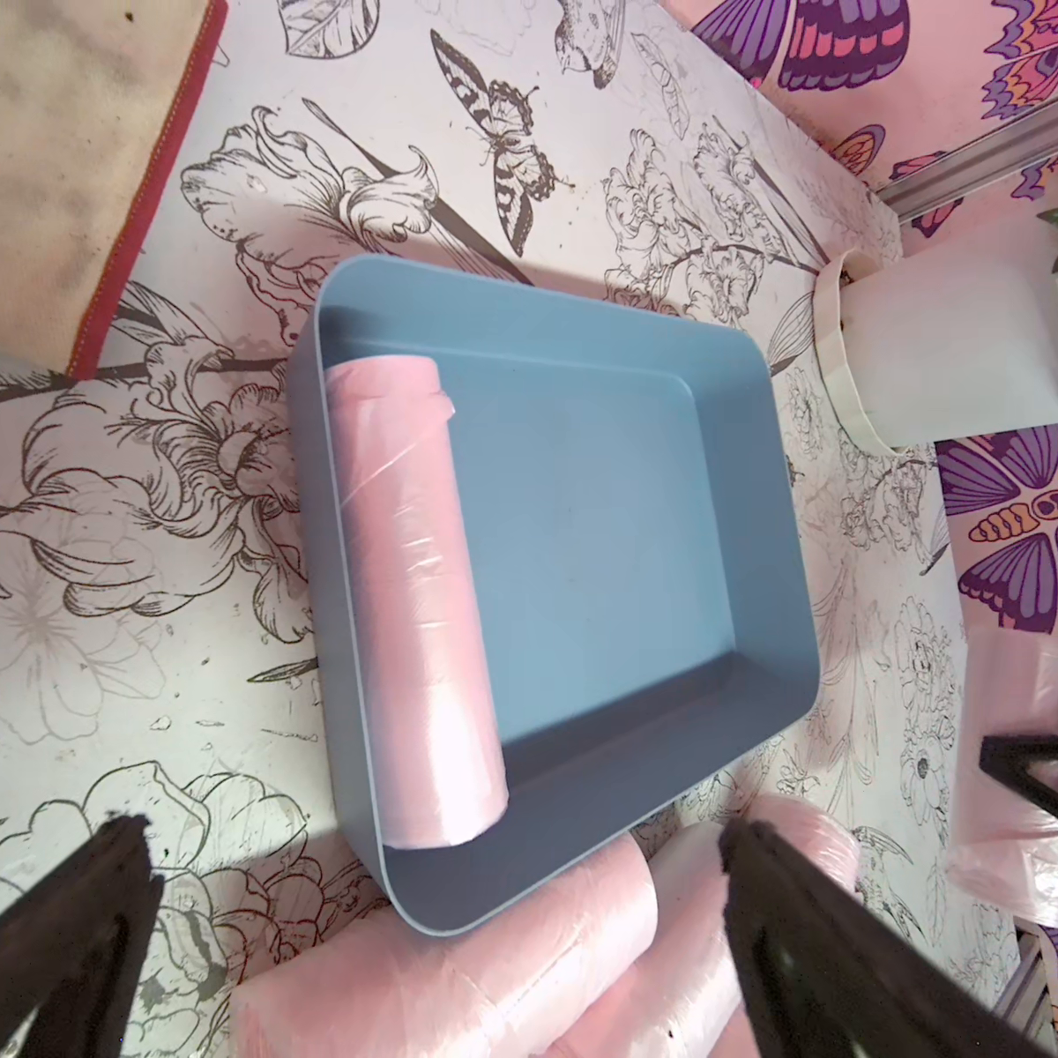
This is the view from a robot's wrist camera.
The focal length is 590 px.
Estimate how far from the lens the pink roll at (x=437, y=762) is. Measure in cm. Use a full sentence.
The camera is separated from the pink roll at (x=437, y=762) by 16.1 centimetres.
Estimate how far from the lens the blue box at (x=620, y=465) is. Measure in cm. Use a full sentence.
The camera is separated from the blue box at (x=620, y=465) by 29.5 centimetres.
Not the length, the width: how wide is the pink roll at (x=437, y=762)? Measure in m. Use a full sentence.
The pink roll at (x=437, y=762) is roughly 0.036 metres across.
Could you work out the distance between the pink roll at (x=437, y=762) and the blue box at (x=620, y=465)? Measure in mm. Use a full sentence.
The direct distance between the pink roll at (x=437, y=762) and the blue box at (x=620, y=465) works out to 182 millimetres.
